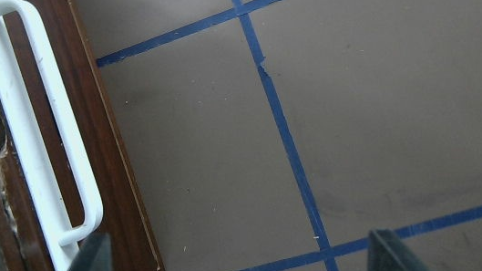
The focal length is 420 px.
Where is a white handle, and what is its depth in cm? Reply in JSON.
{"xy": [62, 236], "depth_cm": 26.6}
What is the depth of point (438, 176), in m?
0.376
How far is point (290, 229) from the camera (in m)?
0.399
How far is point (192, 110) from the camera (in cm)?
41.9
